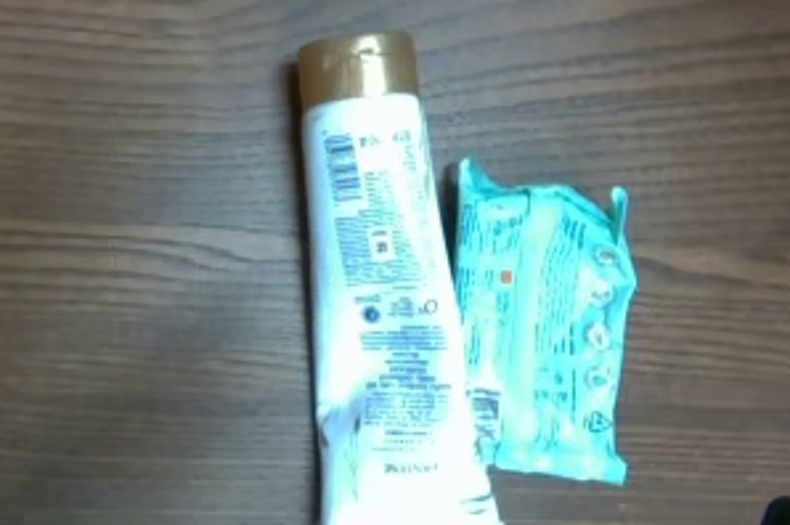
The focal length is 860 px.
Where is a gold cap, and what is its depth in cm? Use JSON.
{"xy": [364, 64], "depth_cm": 33.1}
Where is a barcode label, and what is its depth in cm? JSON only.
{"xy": [340, 147], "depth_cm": 33.2}
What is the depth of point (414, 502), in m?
0.34
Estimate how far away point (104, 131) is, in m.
0.36
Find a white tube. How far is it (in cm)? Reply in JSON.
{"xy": [404, 486], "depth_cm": 33.9}
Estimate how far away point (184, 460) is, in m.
0.36
